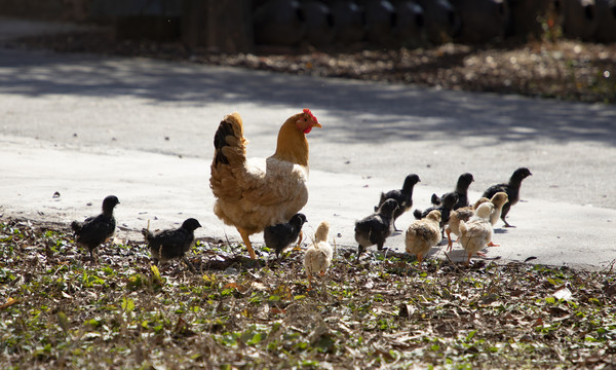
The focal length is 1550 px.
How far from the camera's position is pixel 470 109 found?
2697 cm

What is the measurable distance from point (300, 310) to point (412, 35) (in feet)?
105

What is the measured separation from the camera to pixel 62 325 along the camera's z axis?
342 inches

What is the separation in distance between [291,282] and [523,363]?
2.88m

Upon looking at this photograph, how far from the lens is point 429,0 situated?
42.0 meters

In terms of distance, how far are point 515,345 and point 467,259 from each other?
3.48 meters

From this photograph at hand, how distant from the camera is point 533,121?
985 inches

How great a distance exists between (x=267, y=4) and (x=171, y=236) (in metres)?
29.4

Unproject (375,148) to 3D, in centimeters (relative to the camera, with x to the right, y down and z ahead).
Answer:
(90, -49, 2069)

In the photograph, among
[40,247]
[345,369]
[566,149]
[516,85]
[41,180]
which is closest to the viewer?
[345,369]

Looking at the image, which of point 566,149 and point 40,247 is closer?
point 40,247

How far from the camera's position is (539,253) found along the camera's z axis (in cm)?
1248

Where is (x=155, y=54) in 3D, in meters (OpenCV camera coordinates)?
(-3.58, -3.05, 36.50)

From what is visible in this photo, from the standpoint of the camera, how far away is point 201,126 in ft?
74.7

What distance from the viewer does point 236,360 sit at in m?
8.16

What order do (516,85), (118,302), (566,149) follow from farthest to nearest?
(516,85) → (566,149) → (118,302)

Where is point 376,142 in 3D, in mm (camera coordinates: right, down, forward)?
(943, -589, 21469)

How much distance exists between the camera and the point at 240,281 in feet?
35.2

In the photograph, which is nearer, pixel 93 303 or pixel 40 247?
pixel 93 303

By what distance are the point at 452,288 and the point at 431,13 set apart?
103 feet

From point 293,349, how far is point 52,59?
27.1 metres

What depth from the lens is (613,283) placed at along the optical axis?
11.0 metres

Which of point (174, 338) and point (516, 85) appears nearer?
point (174, 338)
